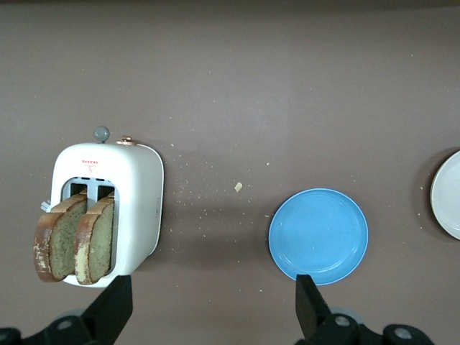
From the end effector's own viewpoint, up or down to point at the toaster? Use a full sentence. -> For the jaws to point directly at the toaster, the camera frame direction is up.
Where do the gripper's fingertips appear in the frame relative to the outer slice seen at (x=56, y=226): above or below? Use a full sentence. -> The gripper's fingertips appear below the outer slice seen at (x=56, y=226) in the frame.
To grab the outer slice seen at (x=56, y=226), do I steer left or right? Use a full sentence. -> Compared with the jaws, the outer slice seen at (x=56, y=226) is off to the left.
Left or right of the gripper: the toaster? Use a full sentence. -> The lateral correction needed for the toaster is to the left.
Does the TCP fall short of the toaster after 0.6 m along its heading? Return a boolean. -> false
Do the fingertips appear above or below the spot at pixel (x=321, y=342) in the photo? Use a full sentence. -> The fingertips appear above the spot at pixel (x=321, y=342) in the photo.
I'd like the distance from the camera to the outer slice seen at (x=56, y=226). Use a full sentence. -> The image puts the outer slice seen at (x=56, y=226) at a depth of 0.355 m.
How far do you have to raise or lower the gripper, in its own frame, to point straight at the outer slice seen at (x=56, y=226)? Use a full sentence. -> The up/down offset of the outer slice seen at (x=56, y=226) from the tool axis, in the end effector's frame, is 0.020 m down.
